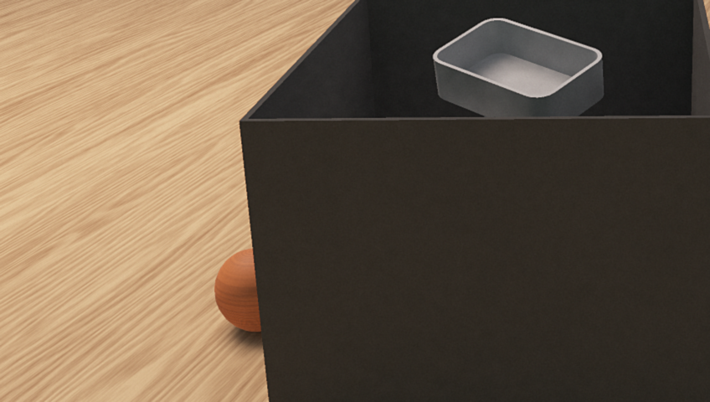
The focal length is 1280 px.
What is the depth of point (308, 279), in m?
0.842
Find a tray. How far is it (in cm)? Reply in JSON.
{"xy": [519, 69], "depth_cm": 105.4}
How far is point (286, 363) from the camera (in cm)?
86.9
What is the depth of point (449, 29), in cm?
116.9
